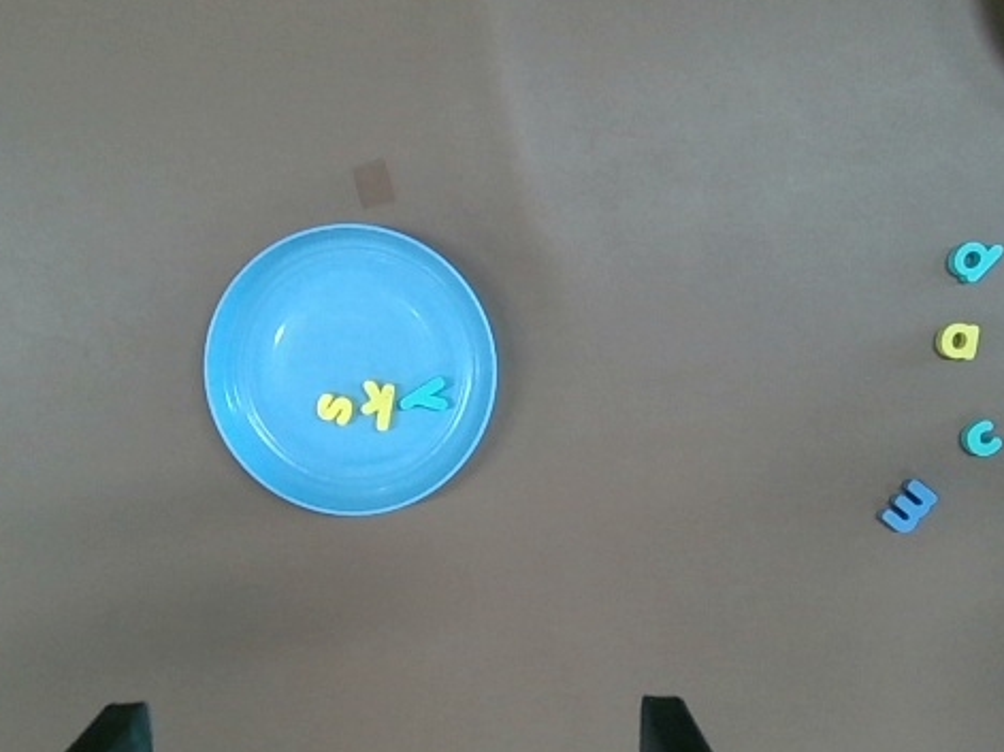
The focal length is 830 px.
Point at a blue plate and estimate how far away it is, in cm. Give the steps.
Position in the image: (344, 307)
Opposite edges: (205, 369), (495, 369)
Apparent span = 495 - 205 = 290 px
Actual span ~ 19.7 cm
Distance = focal length * actual span / apparent span = 830 * 19.7 / 290 = 56.4 cm
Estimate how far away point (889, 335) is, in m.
0.57
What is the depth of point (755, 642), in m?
0.60
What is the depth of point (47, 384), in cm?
59.0
